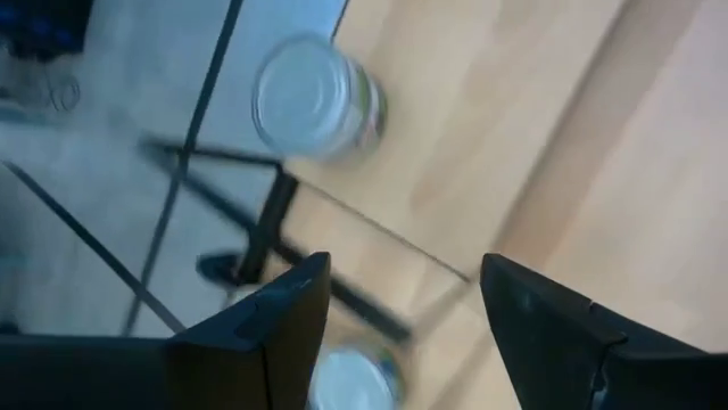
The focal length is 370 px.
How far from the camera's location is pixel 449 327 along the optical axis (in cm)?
31.4

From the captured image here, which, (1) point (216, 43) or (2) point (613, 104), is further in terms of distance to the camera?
(1) point (216, 43)

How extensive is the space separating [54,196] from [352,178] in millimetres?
2484

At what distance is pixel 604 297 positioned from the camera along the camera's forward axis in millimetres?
264

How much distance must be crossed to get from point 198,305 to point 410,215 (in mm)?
1504

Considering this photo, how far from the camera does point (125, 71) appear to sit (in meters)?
1.759

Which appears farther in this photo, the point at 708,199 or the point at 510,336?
the point at 708,199

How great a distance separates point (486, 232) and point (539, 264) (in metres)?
0.063

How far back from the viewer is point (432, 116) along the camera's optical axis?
0.275 metres

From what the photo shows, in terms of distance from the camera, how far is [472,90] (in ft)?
0.865

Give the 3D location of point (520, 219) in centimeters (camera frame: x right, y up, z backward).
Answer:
(12.1, -0.8, -29.0)

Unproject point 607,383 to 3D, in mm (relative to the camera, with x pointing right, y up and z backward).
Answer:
(39, -28, -59)

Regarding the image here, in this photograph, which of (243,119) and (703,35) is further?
(243,119)

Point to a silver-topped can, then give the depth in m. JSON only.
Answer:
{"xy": [313, 97], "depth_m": 0.243}

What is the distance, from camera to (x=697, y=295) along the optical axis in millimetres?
241

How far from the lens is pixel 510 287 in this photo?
3.46 inches

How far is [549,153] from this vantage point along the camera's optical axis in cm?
28.1

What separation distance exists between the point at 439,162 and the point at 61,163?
2.484 m
